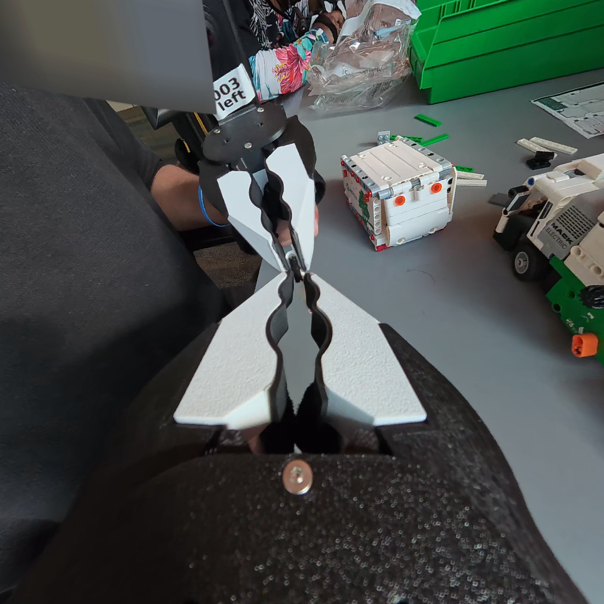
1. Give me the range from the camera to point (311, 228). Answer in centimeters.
Approx. 16.1 centimeters
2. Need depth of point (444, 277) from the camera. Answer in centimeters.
Approx. 23.0 centimeters
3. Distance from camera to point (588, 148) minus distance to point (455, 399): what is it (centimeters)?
Approx. 20.9 centimeters
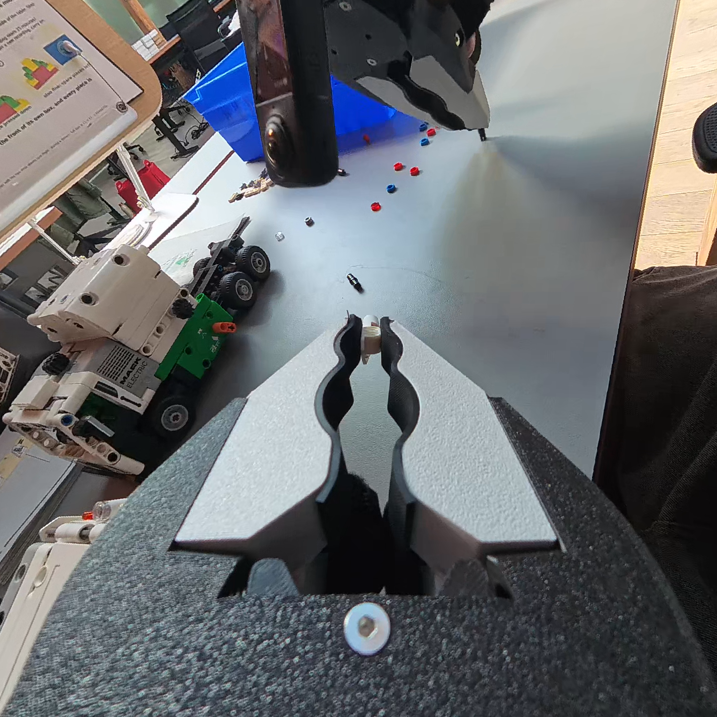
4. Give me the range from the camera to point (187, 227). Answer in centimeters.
Approx. 52.9 centimeters
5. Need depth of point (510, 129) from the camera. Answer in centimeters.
Approx. 29.7 centimeters
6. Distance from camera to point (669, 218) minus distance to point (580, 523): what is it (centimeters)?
Approx. 95.9 centimeters
